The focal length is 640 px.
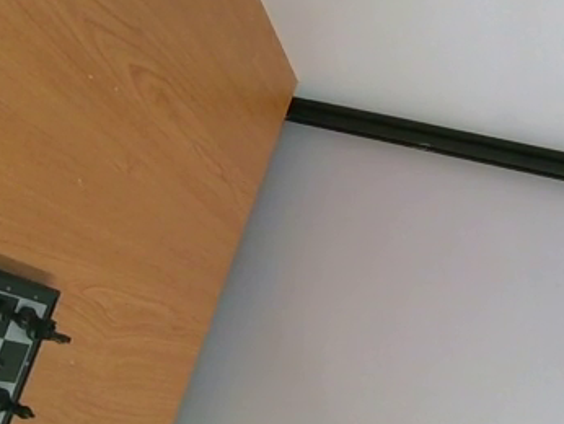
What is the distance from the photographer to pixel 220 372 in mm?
908

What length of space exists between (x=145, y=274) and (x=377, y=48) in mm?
390

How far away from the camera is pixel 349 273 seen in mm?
916

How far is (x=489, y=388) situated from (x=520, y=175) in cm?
30.2

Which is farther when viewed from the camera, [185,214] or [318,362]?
[318,362]

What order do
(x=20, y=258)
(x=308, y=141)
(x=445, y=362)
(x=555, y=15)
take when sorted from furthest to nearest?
(x=308, y=141) → (x=445, y=362) → (x=555, y=15) → (x=20, y=258)

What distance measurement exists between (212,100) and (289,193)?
294 mm

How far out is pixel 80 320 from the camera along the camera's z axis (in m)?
0.577

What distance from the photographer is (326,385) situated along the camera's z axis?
2.850 feet

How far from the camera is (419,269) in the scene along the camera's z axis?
0.894 m

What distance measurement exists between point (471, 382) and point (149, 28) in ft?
1.932

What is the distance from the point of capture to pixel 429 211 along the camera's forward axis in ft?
3.019

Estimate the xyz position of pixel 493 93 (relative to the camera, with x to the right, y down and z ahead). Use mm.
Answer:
(261, -145, 801)

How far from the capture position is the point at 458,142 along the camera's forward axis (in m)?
0.924

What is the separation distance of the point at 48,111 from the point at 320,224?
1.750 ft

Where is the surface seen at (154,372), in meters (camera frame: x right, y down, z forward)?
(-0.149, 0.188, 0.732)

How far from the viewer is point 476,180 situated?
0.919 metres

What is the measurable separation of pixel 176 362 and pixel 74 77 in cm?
40.8

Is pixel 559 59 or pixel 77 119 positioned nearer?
pixel 77 119

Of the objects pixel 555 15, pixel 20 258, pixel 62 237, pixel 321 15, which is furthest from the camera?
pixel 321 15

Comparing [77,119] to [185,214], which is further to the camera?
[185,214]

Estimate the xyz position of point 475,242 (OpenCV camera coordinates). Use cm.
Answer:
(26.9, 4.3, 88.9)

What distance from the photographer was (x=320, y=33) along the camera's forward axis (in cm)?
80.7
